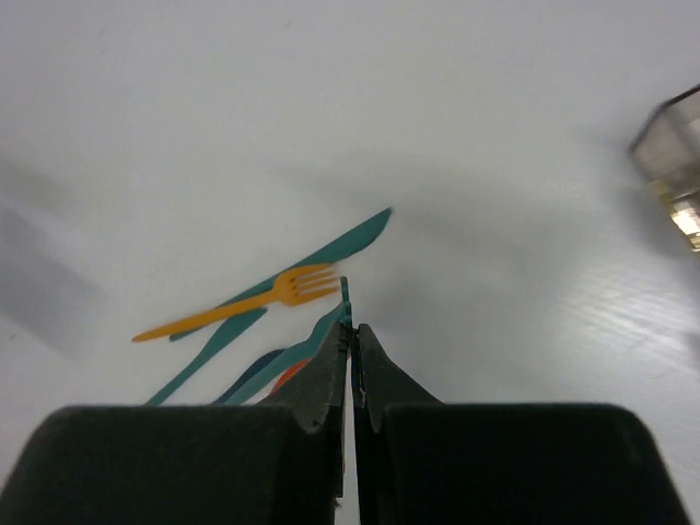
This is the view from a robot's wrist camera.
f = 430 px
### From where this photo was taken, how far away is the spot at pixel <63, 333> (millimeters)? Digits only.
362

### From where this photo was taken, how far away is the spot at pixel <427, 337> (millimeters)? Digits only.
244

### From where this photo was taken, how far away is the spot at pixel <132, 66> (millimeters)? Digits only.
333

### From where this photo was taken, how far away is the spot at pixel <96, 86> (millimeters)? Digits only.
348

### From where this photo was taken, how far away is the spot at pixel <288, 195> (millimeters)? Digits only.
279

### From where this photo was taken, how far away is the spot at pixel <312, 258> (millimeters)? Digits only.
270

